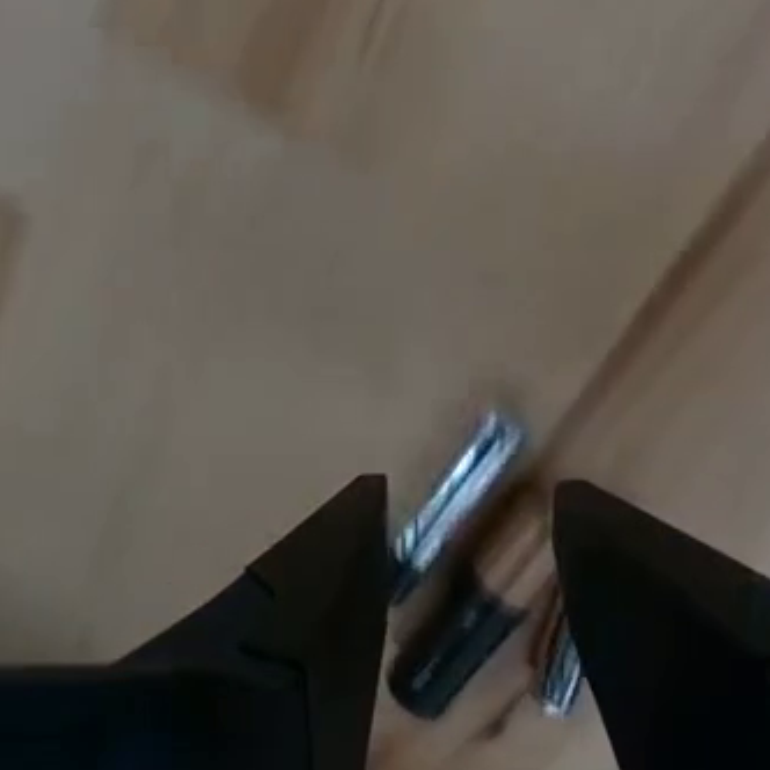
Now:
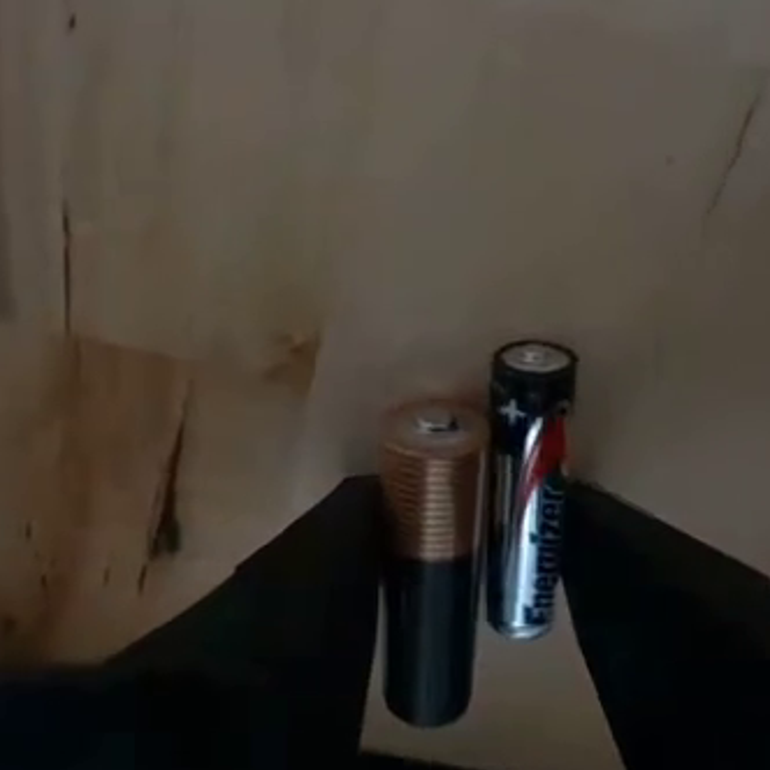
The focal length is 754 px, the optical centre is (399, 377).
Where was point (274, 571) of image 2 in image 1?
on the gripper
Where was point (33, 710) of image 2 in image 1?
on the gripper
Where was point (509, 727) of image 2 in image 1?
out of view
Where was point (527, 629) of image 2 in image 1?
out of view
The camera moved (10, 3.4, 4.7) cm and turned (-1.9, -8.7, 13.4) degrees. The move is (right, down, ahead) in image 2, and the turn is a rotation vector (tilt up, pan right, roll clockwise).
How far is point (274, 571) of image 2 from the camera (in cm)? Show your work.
Match in image 1: it moves with the camera, so can't triangulate
Estimated depth ≈ 7.4 cm
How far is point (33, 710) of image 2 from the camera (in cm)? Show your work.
Match in image 1: it moves with the camera, so can't triangulate
Estimated depth ≈ 3.4 cm
